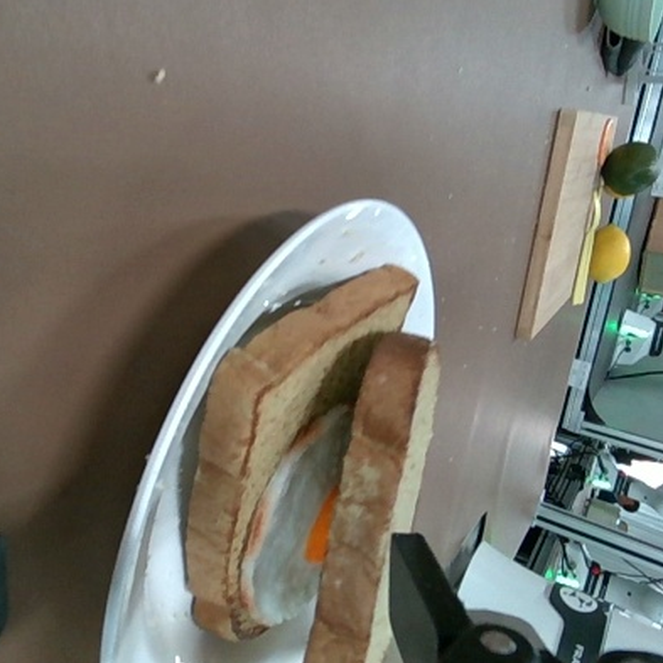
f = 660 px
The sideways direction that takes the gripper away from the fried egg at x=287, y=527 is left.
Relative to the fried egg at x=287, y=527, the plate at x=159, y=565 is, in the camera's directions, 4.4cm left, 0.8cm down and 1.5cm back.
